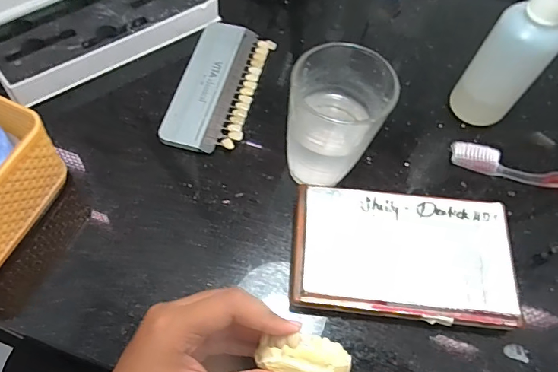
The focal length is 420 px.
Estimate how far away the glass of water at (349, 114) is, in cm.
31.2
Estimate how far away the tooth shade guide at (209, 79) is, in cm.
38.4
